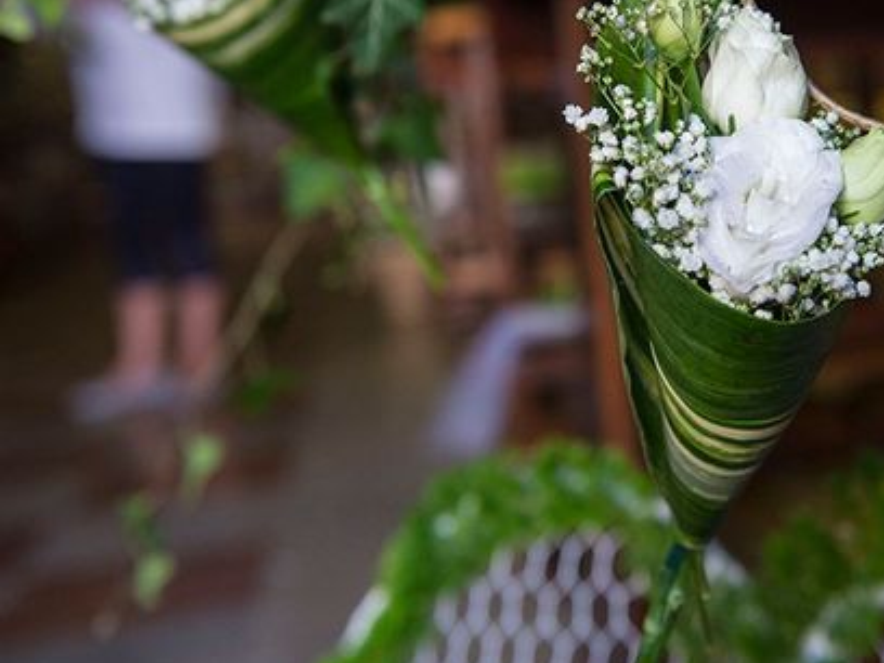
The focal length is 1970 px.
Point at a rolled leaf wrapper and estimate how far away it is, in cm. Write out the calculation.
Location: (703, 373)
Endpoints: (599, 178), (746, 482)
Size in the image = √((746 - 599)² + (482 - 178)²) = 338 px
Real size ≈ 12.5 cm
Distance from the camera = focal length · real size / size in the image = 1970 · 12.5 / 338 = 72.9 cm
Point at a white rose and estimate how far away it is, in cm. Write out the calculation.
Location: (765, 200)
Endpoints: (724, 289), (804, 122)
Size in the image = √((804 - 724)² + (289 - 122)²) = 185 px
Real size ≈ 6.4 cm
Distance from the camera = focal length · real size / size in the image = 1970 · 6.4 / 185 = 68.2 cm
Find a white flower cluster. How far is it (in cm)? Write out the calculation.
Location: (724, 163)
Endpoints: (612, 3), (837, 302)
Size in the image = √((837 - 612)² + (302 - 3)²) = 374 px
Real size ≈ 13.3 cm
Distance from the camera = focal length · real size / size in the image = 1970 · 13.3 / 374 = 70.1 cm
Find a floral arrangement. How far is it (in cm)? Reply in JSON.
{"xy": [722, 226], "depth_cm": 68.8}
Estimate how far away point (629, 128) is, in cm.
70.7
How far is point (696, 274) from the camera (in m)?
0.71
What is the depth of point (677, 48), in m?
0.72
